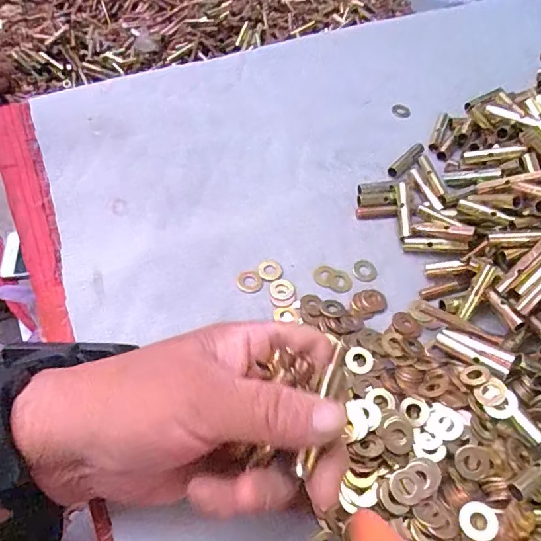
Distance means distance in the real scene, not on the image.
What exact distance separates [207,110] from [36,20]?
0.660m

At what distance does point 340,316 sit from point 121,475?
16.3 centimetres

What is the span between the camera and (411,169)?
1.265 feet

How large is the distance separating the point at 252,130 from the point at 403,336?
0.702 feet

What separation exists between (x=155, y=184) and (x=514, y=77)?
0.371 m

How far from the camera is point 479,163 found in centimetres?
36.8

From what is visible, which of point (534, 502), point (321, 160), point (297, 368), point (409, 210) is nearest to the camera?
point (297, 368)

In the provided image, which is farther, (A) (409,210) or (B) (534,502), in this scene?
(A) (409,210)

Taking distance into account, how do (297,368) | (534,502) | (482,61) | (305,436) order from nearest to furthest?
(305,436)
(297,368)
(534,502)
(482,61)

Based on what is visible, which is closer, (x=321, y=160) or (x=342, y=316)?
(x=342, y=316)

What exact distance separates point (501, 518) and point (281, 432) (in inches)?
5.05

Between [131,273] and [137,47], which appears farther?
[137,47]

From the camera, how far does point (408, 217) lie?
35.3cm

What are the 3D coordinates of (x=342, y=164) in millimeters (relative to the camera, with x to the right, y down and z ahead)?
(60, -87, 394)

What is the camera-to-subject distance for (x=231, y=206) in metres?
0.357

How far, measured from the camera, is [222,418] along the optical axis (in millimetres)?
183

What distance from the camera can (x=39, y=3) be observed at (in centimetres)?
89.7

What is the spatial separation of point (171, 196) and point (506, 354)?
9.58 inches

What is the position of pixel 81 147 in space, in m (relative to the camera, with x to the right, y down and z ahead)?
(-0.148, -0.096, 0.373)

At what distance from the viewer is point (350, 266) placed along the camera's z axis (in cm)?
33.4

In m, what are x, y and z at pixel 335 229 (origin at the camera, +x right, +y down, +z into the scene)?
(0.048, -0.030, 0.352)

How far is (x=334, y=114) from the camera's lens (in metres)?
0.430

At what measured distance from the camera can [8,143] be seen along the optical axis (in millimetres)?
375
